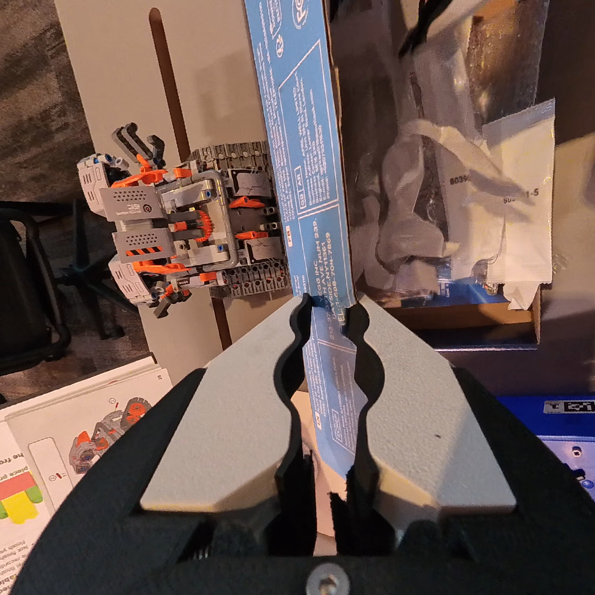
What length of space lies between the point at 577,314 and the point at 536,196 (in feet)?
0.425

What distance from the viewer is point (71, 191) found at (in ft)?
6.199

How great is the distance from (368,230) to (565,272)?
0.616 ft

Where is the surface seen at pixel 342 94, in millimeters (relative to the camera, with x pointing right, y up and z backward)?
(37, 149, -287)

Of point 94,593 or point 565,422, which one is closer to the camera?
point 94,593

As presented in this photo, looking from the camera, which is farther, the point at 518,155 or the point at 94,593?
the point at 518,155

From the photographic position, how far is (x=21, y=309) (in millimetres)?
1293

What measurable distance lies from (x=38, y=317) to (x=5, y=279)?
14.6 cm

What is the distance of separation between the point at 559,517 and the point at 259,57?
0.172 meters

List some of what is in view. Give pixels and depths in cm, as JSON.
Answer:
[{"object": "white table", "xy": [110, 19], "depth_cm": 52.7}, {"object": "open box", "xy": [475, 317], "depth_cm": 35.4}]

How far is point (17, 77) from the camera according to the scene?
1.907 metres

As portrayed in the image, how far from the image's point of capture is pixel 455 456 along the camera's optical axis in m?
0.065

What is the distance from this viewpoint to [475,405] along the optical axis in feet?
0.253

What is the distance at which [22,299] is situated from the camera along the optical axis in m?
1.297

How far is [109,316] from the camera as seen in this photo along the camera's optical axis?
1909 mm

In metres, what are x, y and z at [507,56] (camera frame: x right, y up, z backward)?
(0.163, 0.181, -0.283)

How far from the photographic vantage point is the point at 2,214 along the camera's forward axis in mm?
1253

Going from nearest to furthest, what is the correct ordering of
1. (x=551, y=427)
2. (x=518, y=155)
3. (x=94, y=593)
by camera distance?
(x=94, y=593)
(x=551, y=427)
(x=518, y=155)
